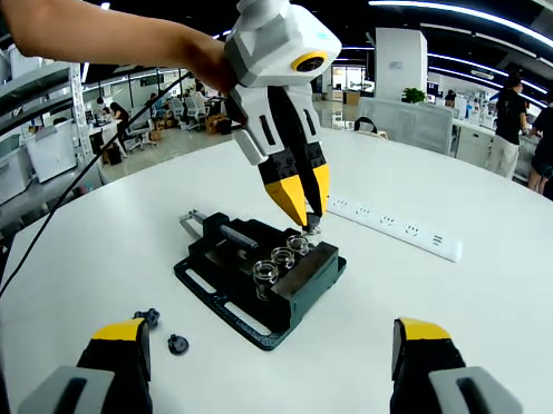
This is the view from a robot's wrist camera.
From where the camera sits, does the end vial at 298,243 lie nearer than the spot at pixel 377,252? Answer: Yes.
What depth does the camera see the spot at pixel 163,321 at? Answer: 19 cm.
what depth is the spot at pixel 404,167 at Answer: 55 cm.
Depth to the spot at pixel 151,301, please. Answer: 21 cm.
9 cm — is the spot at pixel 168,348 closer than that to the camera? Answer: No.
